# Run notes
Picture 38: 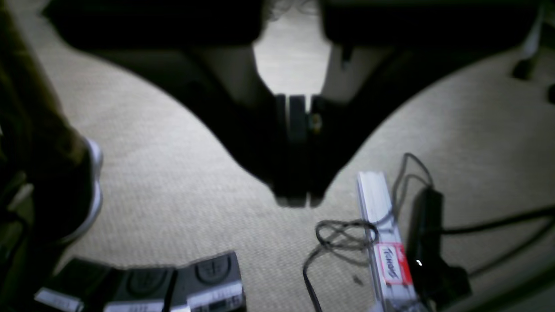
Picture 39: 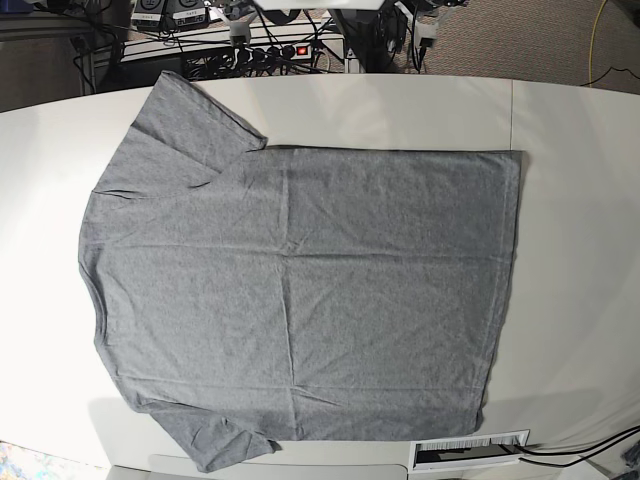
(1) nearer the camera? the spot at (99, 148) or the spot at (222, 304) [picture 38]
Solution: Looks like the spot at (222, 304).
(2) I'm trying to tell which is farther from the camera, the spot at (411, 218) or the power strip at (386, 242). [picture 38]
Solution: Probably the spot at (411, 218).
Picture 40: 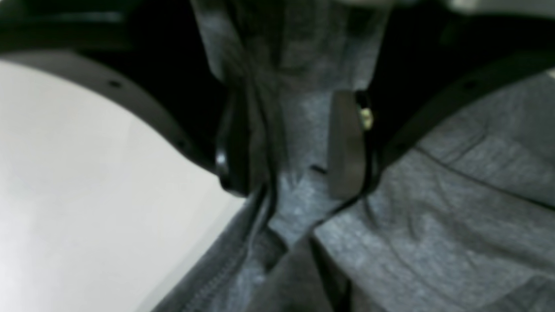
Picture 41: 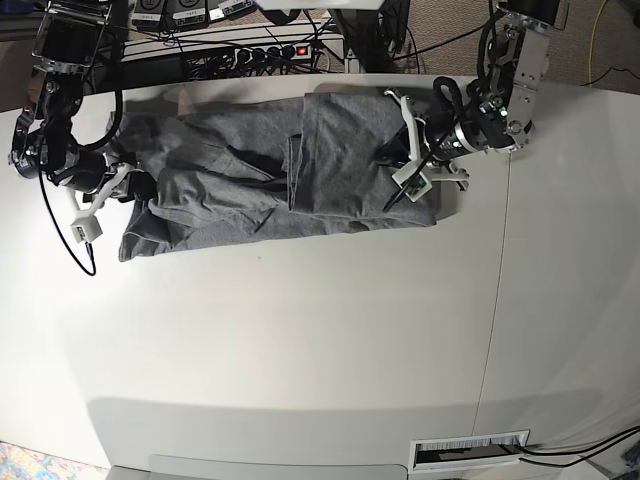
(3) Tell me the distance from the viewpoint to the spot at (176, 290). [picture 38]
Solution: The camera is 50.3 cm from the spot at (176, 290).
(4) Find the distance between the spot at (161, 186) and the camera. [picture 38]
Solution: Somewhere near 68.2 cm.
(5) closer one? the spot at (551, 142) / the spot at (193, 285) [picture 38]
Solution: The spot at (193, 285).
